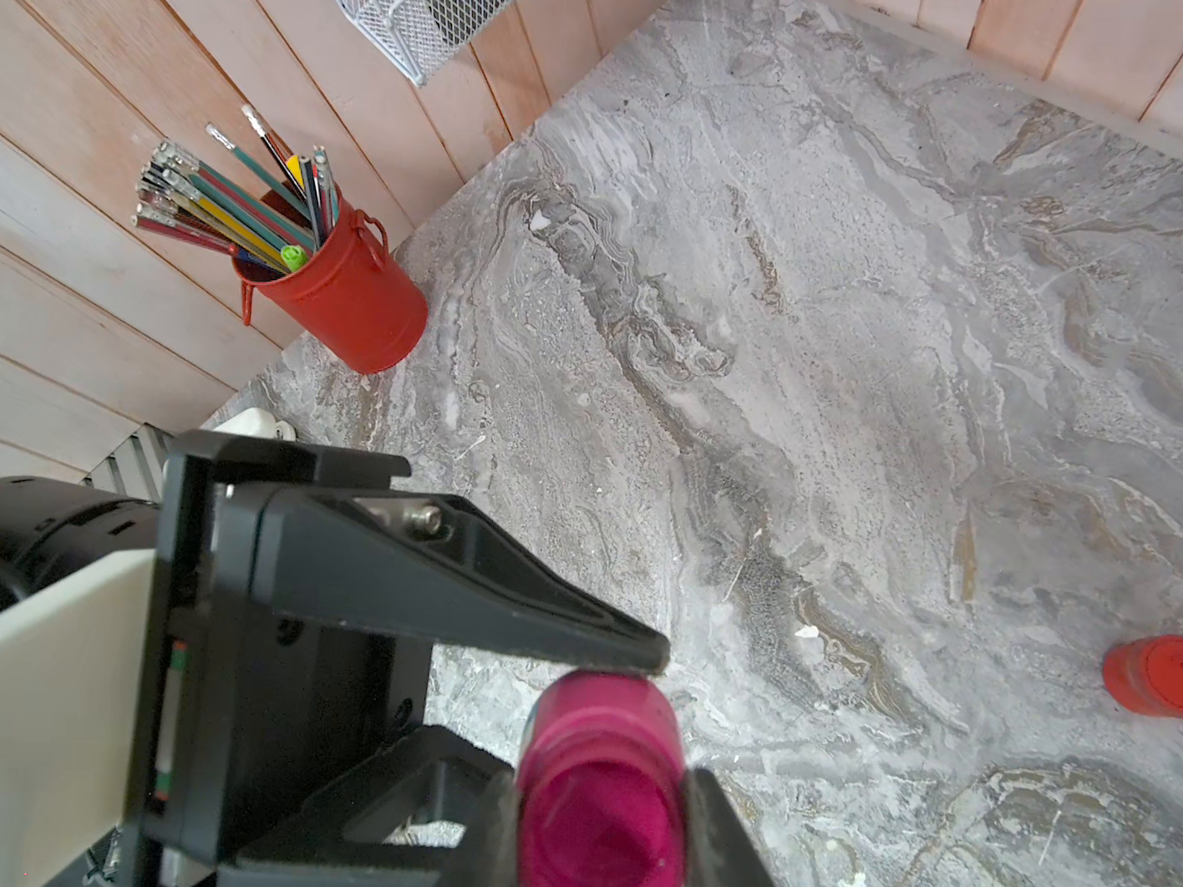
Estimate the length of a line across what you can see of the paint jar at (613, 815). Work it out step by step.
True size ~ 2.5 cm
Opposite edges: (521, 816), (684, 815)
Apparent size = sqrt((684 - 521)**2 + (816 - 815)**2) = 163 px
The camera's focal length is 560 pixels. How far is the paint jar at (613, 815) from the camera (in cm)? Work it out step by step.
Depth = focal length * true size / apparent size = 560 * 2.5 / 163 = 8.6 cm
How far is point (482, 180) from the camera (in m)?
0.55
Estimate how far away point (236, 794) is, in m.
0.11
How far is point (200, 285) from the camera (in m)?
0.52
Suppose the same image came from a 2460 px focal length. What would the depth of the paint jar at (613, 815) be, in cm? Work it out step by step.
Depth = focal length * true size / apparent size = 2460 * 2.5 / 163 = 37.7 cm
